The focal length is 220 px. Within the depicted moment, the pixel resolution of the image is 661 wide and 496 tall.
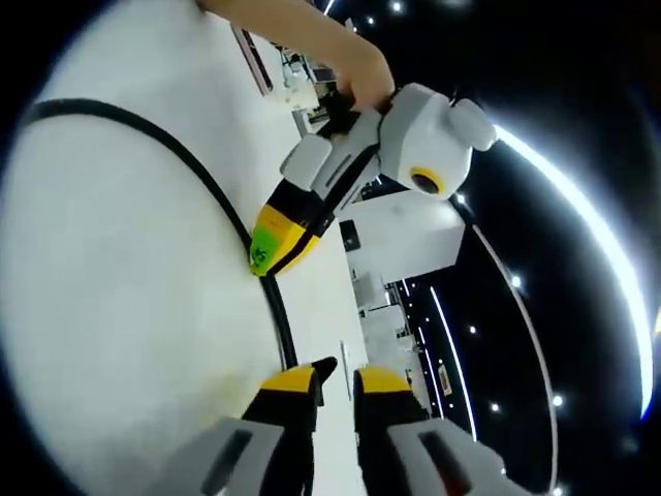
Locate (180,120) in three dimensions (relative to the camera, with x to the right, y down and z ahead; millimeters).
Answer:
(-91, -85, 84)

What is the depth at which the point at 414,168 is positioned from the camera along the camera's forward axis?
0.135m

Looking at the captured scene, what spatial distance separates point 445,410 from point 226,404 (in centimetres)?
654.6

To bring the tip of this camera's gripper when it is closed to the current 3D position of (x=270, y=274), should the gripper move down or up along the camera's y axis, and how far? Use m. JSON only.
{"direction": "up", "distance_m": 0.046}

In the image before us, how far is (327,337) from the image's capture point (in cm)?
32.3

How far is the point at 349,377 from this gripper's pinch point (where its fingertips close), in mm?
312

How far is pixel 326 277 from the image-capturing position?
0.456m

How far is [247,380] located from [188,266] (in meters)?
0.071

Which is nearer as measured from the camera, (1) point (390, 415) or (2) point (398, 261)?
(1) point (390, 415)

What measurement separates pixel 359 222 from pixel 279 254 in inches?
122.67

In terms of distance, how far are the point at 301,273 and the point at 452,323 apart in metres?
5.309

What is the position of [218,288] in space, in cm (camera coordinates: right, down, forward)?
(-6.2, 1.4, 10.6)

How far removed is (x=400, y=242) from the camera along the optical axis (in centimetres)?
303.3

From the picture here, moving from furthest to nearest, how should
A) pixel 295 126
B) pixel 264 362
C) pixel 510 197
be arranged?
pixel 510 197, pixel 295 126, pixel 264 362

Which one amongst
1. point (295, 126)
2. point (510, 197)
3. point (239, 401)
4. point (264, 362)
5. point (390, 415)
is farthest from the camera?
point (510, 197)

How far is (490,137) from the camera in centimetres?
9.8

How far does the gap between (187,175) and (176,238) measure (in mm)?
40

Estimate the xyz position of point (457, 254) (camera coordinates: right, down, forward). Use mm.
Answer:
(2203, -146, 3408)

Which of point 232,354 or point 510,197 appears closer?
point 232,354

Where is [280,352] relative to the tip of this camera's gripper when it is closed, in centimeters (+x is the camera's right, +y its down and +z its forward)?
(-5.2, 1.5, 2.9)

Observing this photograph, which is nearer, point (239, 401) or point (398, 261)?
point (239, 401)

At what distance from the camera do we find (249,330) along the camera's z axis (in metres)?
0.125

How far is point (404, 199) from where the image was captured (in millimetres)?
3292

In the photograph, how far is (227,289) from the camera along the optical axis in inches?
4.53

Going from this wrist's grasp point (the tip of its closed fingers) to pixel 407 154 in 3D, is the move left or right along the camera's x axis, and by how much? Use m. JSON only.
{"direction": "right", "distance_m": 0.038}

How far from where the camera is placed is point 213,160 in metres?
0.121

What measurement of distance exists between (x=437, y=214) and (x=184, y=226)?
11.626 feet
